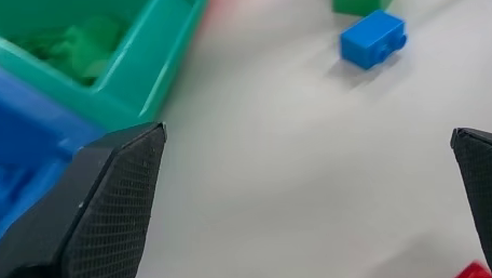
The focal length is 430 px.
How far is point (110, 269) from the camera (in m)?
0.069
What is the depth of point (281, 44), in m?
0.264
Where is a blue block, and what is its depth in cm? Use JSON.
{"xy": [377, 36], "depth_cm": 22.6}
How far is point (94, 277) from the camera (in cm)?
6.4
